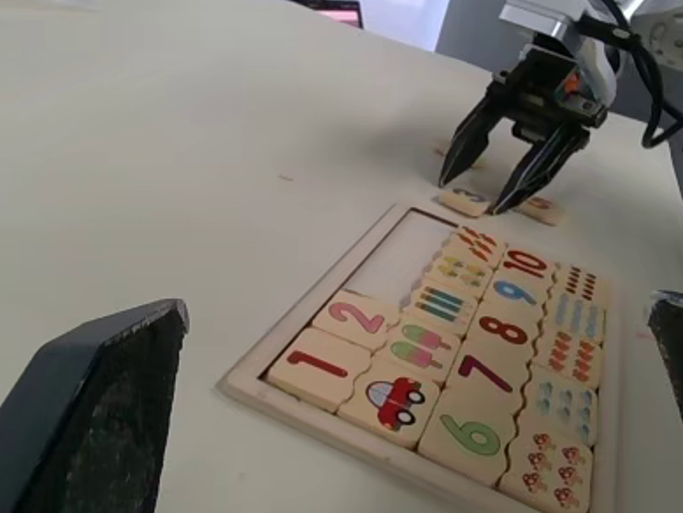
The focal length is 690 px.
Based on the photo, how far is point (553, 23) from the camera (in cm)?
37.6

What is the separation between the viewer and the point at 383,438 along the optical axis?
0.723 ft

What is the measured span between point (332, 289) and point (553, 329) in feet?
0.326

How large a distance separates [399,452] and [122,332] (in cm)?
15.1

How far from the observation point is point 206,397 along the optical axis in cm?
21.9

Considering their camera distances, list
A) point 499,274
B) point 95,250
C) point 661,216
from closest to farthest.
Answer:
point 95,250, point 499,274, point 661,216

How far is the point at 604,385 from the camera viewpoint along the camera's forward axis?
10.92 inches

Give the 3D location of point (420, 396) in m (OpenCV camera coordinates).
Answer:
(0.027, 0.048, 0.239)

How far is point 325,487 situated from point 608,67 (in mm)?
316

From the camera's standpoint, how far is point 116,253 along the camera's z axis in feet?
0.902

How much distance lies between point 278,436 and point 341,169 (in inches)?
8.97

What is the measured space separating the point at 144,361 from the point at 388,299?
0.215 meters

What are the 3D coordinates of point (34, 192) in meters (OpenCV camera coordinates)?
(-0.131, -0.027, 0.297)

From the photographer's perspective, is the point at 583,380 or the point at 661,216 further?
the point at 661,216

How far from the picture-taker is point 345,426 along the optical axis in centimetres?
22.0

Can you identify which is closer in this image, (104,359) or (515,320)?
(104,359)

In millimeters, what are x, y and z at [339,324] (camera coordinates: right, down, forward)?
(-1, 26, 268)

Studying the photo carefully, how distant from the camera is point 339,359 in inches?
9.75

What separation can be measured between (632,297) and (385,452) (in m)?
0.207

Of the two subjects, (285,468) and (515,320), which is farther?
(515,320)

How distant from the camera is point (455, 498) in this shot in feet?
0.679

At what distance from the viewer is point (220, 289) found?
27.3cm

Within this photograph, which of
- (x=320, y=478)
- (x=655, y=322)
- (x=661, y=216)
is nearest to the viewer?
(x=655, y=322)
